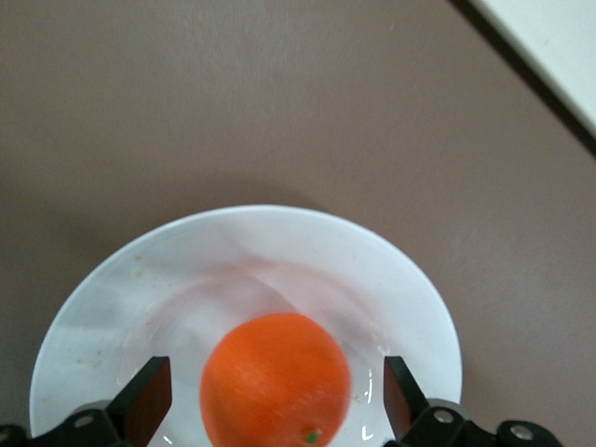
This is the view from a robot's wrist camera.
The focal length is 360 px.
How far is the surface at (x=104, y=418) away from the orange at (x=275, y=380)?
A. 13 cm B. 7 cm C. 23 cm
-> B. 7 cm
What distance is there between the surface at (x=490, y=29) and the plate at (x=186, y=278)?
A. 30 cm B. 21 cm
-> B. 21 cm
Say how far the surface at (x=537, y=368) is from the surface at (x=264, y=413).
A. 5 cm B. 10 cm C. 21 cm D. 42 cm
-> C. 21 cm
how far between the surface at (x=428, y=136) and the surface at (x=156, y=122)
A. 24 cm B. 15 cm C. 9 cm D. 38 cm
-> B. 15 cm
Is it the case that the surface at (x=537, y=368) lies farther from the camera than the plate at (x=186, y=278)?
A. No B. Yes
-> B. Yes
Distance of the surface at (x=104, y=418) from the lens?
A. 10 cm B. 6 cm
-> A. 10 cm
